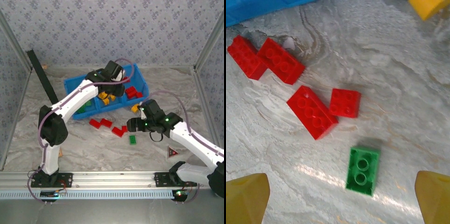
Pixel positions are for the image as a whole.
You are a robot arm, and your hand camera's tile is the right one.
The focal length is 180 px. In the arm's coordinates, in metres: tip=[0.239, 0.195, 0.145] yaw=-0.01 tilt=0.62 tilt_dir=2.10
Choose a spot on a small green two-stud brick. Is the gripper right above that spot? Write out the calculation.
Small green two-stud brick: at (362, 168)
Spot straight below the gripper: (377, 151)
Offset right in the image ≈ -0.017 m
Offset up in the image ≈ -0.018 m
Image right, in the arm's axes = (cos(yaw), sin(yaw)) = (cos(-0.01), sin(-0.01)) = (1.000, -0.010)
Image up, in the arm's axes = (-sin(yaw), cos(yaw)) = (0.010, 1.000)
Move = offset right × image right + offset up × image up = -0.017 × (1.000, -0.010) + (-0.018) × (0.010, 1.000) = (-0.017, -0.018) m
Target = tip + move = (0.239, 0.195) + (-0.017, -0.018) = (0.222, 0.177) m
Length of the move = √((-0.017)² + (-0.018)²) = 0.025 m
Lined up (within 0.02 m)? 0.025 ≥ 0.02, so no
